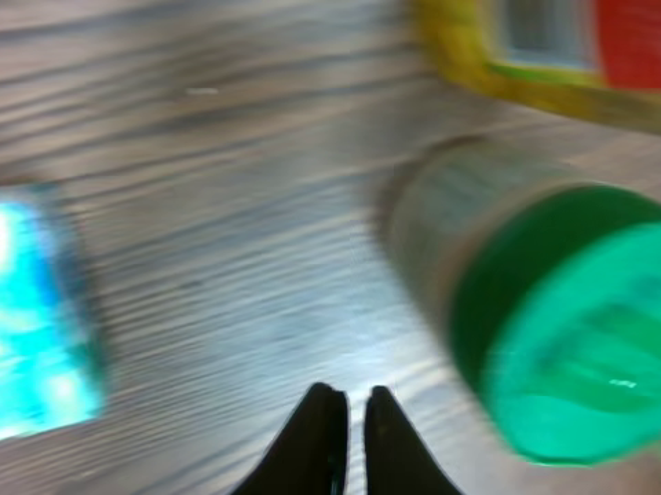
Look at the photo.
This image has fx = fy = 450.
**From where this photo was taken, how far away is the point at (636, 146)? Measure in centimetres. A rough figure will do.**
The point at (636, 146) sits about 17 centimetres away.

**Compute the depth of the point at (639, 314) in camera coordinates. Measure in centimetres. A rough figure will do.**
About 9 centimetres from the camera.

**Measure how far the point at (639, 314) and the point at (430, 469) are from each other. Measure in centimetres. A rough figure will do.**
I get 6 centimetres.

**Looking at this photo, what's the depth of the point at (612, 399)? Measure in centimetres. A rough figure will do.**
10 centimetres.

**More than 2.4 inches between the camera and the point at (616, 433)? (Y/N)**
Y.

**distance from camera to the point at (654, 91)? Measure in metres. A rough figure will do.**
Maybe 0.07 metres.

